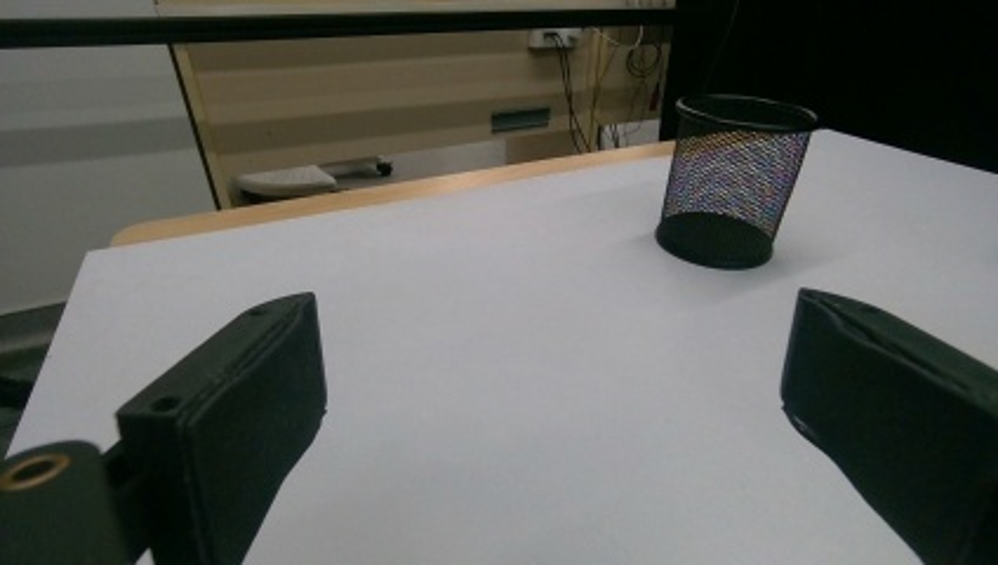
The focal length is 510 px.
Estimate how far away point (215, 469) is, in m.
0.062
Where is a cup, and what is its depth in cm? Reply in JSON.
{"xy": [742, 137], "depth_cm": 30.2}
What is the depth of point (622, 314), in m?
0.301
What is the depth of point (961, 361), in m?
0.068
